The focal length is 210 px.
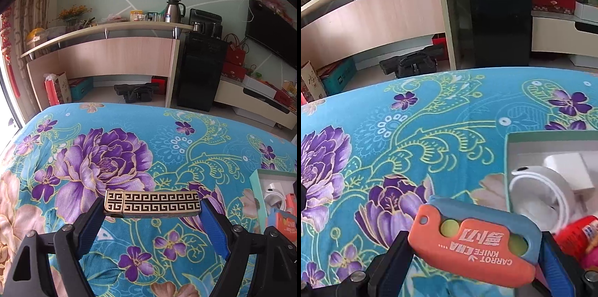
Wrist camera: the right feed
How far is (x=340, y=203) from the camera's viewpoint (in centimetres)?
22.3

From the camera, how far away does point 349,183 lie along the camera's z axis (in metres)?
0.24

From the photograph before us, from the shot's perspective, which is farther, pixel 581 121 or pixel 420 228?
pixel 581 121

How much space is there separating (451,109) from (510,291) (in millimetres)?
231

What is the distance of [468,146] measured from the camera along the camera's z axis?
0.796 feet

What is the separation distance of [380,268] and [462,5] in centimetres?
148.3

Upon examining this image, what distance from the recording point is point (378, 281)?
2.65 inches

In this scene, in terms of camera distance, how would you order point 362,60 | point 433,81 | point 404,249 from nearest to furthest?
point 404,249, point 433,81, point 362,60

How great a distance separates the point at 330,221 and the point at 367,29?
1400 mm

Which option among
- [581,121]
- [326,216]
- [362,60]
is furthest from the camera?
[362,60]

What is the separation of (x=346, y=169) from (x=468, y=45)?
1.33 metres

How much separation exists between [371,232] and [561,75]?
0.36m

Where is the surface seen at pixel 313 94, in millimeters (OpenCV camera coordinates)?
(-924, -400, 1192)

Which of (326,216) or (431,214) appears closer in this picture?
(431,214)

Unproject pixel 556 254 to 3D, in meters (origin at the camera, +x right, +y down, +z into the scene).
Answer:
(0.048, 0.047, 0.078)

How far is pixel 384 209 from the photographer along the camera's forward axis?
0.684 ft

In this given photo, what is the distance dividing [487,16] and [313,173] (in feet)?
3.60

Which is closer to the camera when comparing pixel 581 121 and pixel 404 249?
pixel 404 249

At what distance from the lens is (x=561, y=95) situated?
0.28 m

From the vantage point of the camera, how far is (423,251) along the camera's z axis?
0.10 m

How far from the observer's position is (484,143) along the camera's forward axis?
24.3 centimetres

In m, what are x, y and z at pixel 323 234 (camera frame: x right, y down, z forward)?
(-0.148, 0.091, 0.196)

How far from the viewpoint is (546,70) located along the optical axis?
326 mm
